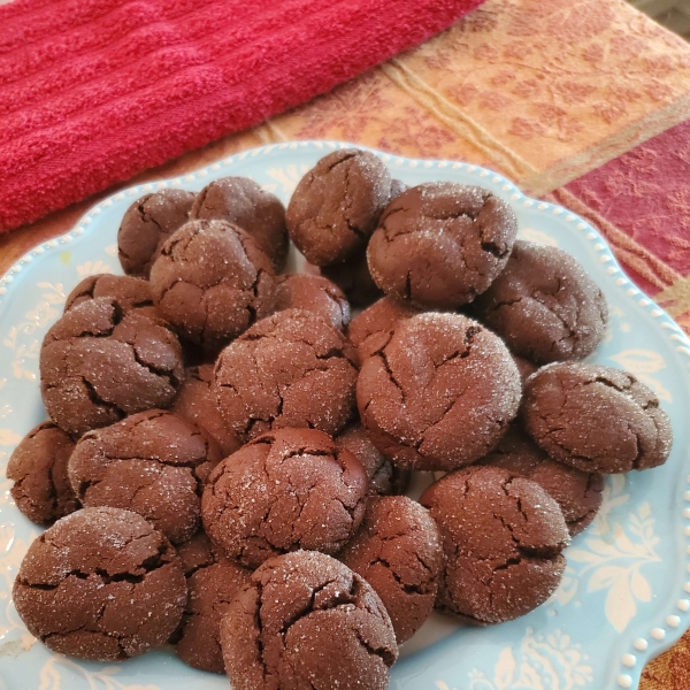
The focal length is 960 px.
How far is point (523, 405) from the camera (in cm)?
34.9
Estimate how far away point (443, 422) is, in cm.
33.2
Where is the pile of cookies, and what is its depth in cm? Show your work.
Pixel: (315, 430)
Edges: (30, 518), (600, 338)
Size in pixels = sqrt((600 - 30)^2 + (518 - 338)^2) = 598 px
Physical size ≈ 21.2 cm
Depth = focal length * physical size / size in pixels = 960 * 21.2 / 598 = 34.0 cm
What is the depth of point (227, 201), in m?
0.396
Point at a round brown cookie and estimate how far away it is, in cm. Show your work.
Pixel: (100, 587)
Edges: (13, 589), (185, 584)
Size in pixels = sqrt((185 - 13)^2 + (589 - 584)^2) = 172 px
Physical size ≈ 5.6 cm
Depth = focal length * physical size / size in pixels = 960 * 5.6 / 172 = 31.3 cm
